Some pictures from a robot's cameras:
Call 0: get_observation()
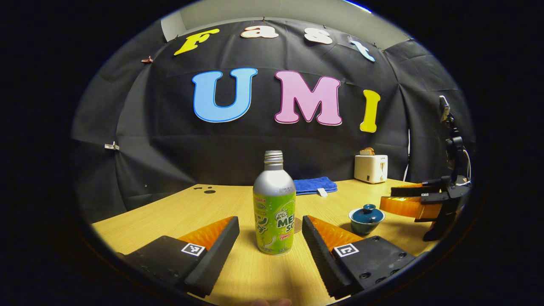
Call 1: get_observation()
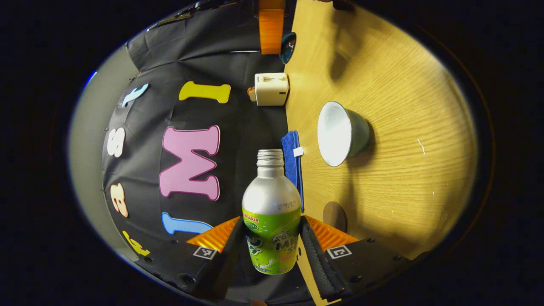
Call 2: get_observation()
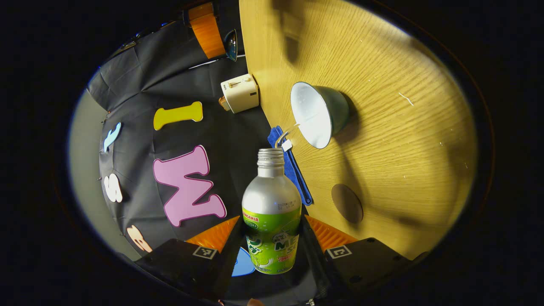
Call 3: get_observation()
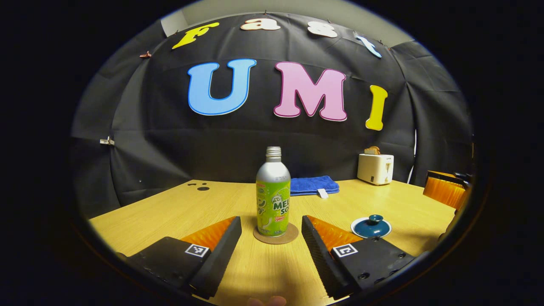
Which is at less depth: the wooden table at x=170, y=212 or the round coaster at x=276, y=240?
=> The round coaster
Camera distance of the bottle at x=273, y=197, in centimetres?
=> 20.1 cm
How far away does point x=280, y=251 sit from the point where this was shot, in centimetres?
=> 17.5 cm
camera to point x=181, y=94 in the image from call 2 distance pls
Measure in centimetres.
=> 52.5 cm
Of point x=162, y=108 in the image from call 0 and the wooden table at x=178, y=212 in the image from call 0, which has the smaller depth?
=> The wooden table at x=178, y=212 in the image from call 0
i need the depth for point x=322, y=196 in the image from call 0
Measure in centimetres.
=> 52.3 cm
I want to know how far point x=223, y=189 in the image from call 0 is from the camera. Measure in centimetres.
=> 62.0 cm
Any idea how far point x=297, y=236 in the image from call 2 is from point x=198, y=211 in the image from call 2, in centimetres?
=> 47.6 cm
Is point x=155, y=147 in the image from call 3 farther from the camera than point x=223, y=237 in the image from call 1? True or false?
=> True
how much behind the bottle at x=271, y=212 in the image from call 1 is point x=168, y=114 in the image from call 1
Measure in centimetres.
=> 40.4 cm
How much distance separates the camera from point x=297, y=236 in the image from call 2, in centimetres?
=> 11.0 cm
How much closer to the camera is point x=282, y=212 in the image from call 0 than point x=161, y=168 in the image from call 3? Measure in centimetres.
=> 33.9 cm
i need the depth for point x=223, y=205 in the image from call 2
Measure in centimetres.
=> 47.2 cm
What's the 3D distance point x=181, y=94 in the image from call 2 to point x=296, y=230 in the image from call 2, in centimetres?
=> 78.1 cm
